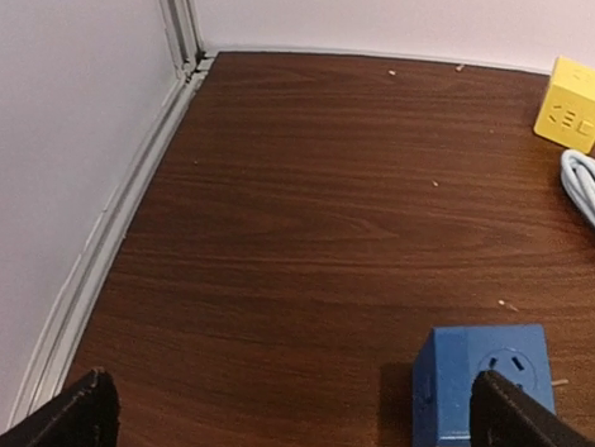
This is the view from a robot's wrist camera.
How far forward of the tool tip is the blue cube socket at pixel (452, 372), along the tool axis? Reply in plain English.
Around 2.2 inches forward.

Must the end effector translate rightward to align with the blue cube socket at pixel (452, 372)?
Yes

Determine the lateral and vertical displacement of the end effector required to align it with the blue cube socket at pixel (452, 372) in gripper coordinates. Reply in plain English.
The gripper should go 2.8 inches right and 2.5 inches down.

